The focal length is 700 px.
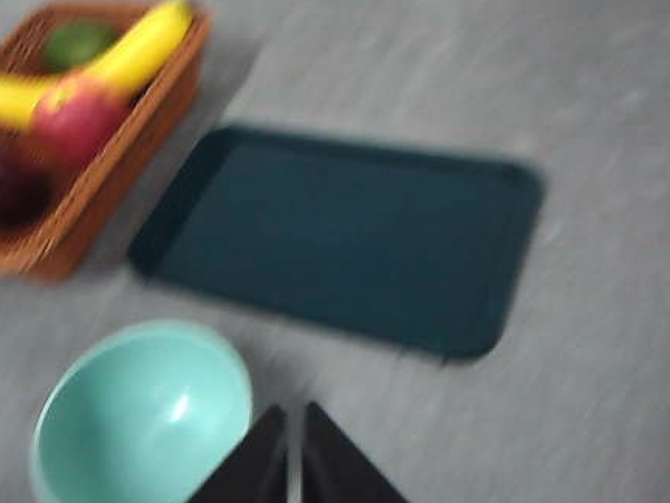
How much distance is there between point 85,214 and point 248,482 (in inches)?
17.45

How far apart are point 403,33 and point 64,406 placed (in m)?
0.411

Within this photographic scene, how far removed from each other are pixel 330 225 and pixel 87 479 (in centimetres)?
22.6

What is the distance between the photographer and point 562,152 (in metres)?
0.495

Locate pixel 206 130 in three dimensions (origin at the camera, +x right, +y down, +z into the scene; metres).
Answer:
(-0.108, -0.101, 0.580)

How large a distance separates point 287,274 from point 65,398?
161mm

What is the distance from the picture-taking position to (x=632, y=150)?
48.4cm

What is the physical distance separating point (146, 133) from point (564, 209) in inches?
12.32

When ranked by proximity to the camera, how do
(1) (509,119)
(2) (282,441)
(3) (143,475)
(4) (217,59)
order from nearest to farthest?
(2) (282,441) → (3) (143,475) → (1) (509,119) → (4) (217,59)

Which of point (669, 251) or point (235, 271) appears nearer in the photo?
point (669, 251)

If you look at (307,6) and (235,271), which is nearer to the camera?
(235,271)

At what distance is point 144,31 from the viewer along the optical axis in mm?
563

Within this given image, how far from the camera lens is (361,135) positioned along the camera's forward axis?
0.540m

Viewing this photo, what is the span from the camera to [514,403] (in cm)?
39.1

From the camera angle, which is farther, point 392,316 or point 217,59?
point 217,59

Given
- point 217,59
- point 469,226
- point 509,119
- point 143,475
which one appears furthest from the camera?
point 217,59

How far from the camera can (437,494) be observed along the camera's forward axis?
367 millimetres

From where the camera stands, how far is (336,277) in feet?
1.509

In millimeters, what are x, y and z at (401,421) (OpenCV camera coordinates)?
(37, 96, 395)

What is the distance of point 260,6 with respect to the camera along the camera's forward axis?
0.674 m

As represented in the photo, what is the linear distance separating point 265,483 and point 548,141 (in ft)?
1.491

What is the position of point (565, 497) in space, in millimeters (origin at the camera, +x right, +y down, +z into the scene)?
(114, 123, 356)

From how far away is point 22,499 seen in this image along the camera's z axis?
406 mm
